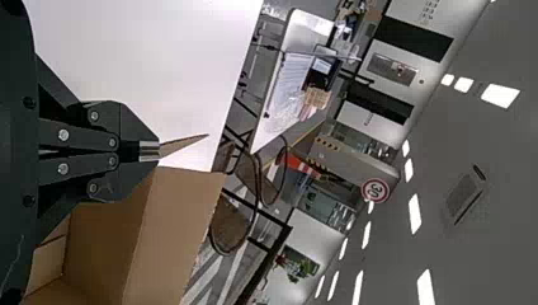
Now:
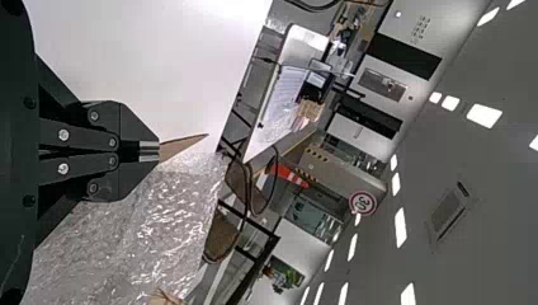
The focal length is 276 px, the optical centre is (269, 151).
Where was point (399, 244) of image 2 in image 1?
[413, 230]
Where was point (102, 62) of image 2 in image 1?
[92, 52]
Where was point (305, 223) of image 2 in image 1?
[317, 212]
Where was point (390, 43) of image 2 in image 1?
[398, 26]
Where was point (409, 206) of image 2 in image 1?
[423, 192]
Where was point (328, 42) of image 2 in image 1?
[332, 26]
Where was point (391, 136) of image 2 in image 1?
[402, 122]
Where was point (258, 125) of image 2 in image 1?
[264, 114]
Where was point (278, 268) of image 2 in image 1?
[292, 258]
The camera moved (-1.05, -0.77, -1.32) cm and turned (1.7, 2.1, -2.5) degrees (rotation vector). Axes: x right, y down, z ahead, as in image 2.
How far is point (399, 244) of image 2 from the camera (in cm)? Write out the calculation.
In image 1: (413, 230)
Lens distortion: small
Corrected for the turn = (413, 230) rotated by (-1.7, -2.1, 2.5) degrees = (398, 243)
Parallax in x = 398 - 399 = -1 px, too small to triangulate
Estimated depth ≈ 486.1 cm
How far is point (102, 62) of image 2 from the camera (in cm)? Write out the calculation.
In image 1: (92, 52)
Lens distortion: small
Corrected for the turn = (92, 52) rotated by (-1.7, -2.1, 2.5) degrees = (84, 51)
Parallax in x = 84 - 102 = -18 px
Pixels from centre = 84 - 269 = -185 px
Depth = (focal length × move right - pixels from centre × move ahead) / parallax = (276 × (-1.05) - (-185) × (-1.32)) / (-18) = (-289.8 - 244.2) / (-18) = -534 / (-18) = 29.7 cm
